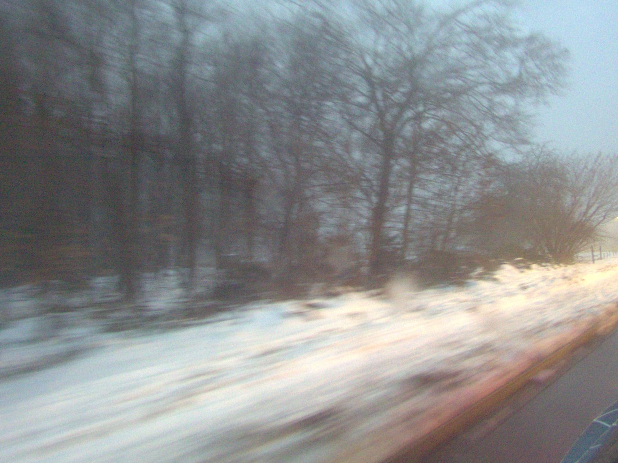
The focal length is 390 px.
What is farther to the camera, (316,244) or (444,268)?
(444,268)

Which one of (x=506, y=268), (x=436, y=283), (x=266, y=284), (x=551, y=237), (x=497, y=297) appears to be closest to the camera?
(x=266, y=284)

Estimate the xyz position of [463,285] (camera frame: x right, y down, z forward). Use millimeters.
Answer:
(3486, 1164, 9046)

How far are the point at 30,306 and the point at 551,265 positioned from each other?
57.3 ft

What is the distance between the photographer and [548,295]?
8665 millimetres

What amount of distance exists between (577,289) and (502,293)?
2.57m

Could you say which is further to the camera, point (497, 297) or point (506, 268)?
point (506, 268)

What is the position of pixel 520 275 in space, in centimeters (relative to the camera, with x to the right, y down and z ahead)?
(576, 115, 1098)

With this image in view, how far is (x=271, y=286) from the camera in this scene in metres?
7.22

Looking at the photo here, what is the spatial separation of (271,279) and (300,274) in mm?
727

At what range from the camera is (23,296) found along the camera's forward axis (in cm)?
1397

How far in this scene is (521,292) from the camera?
8.39 meters

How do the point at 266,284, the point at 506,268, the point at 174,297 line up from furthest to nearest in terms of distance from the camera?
1. the point at 174,297
2. the point at 506,268
3. the point at 266,284

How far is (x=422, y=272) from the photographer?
505 inches

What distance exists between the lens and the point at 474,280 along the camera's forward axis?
9881 mm

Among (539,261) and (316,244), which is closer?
(316,244)

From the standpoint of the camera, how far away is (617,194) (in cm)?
1700

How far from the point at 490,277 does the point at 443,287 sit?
1.55 metres

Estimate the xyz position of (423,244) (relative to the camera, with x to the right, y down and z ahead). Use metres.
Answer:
(3.56, 0.40, 12.46)

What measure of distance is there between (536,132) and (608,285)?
9.03 metres

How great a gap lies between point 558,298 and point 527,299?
94cm

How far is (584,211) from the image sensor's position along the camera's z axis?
54.5 ft

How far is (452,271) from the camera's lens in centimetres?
1129
